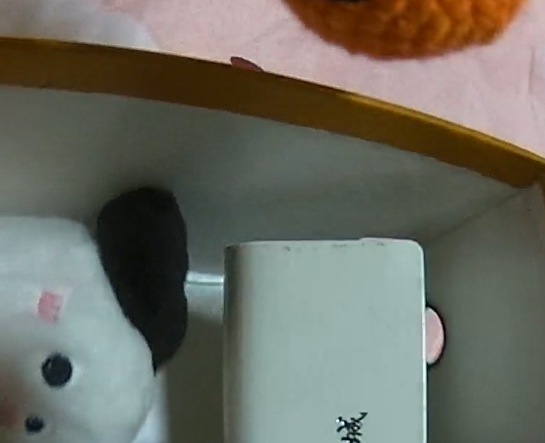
how far away is pixel (x=501, y=128) from the camera in this shot
In cm, please.
28.3 cm
Pixel (x=246, y=392): more than 5 cm from the lens or not?
yes
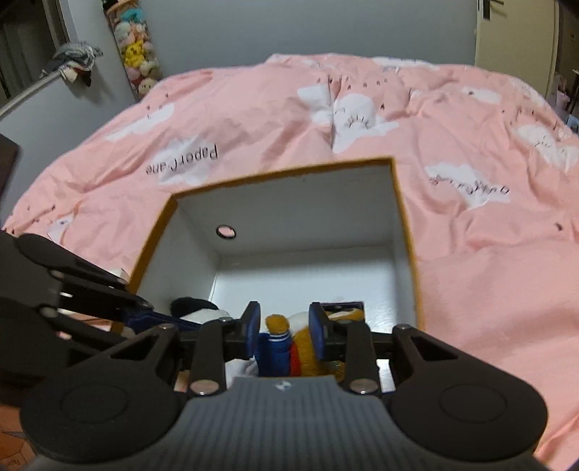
how far away is the pink cloud-print duvet at (x=343, y=120) from the camera in this shot
In cm, please.
44.9 cm
Pixel (x=158, y=152): more than 80 cm from the lens or not?
no
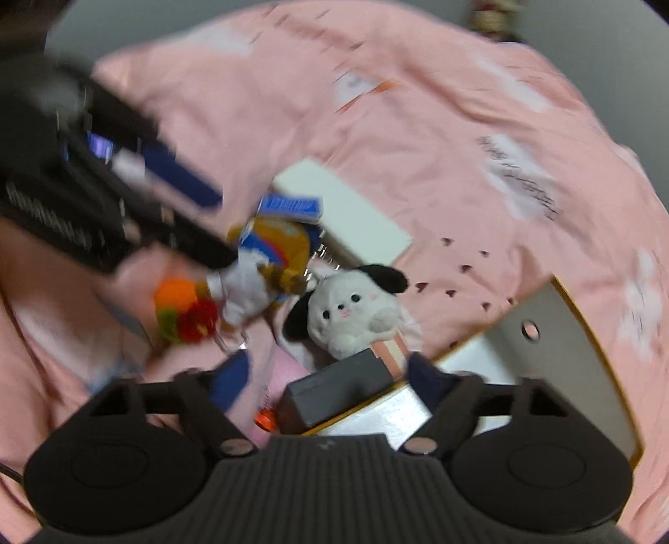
how far away is pixel (x=169, y=100) from the camera in this shot
In cm, please.
23.1 cm
The dark grey case at (x=335, y=388): more than 40 cm from the lens or not?
no
